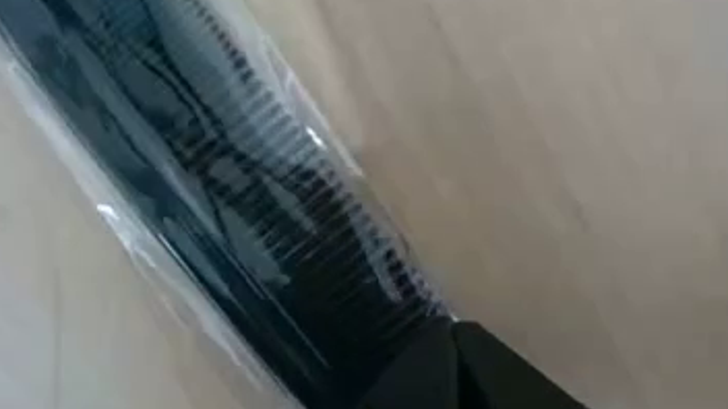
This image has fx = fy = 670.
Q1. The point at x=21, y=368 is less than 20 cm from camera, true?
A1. Yes.

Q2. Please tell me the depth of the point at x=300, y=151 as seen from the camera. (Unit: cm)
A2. 10.1 cm.

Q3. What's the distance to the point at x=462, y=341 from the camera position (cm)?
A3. 9.5 cm.

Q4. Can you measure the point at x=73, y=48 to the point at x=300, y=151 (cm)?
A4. 3.8 cm.

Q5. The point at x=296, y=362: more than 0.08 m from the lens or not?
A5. Yes.

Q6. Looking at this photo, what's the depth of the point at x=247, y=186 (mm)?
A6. 102 mm.

